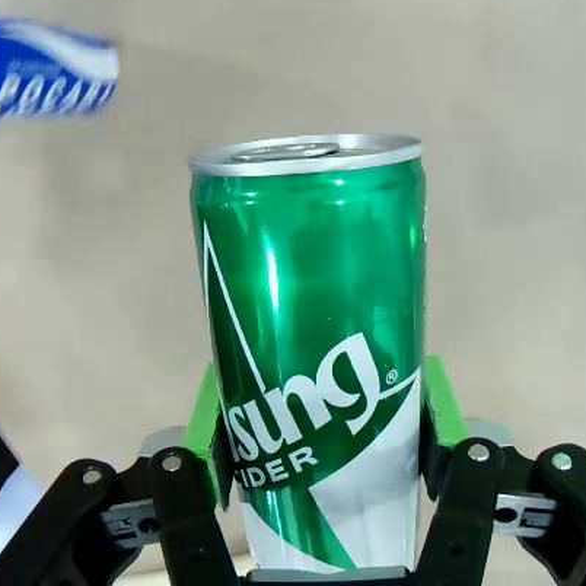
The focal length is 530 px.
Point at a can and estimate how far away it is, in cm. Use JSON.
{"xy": [309, 222], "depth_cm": 9.4}
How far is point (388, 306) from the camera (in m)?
0.103
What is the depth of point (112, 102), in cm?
29.4
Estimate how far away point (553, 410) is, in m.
0.337
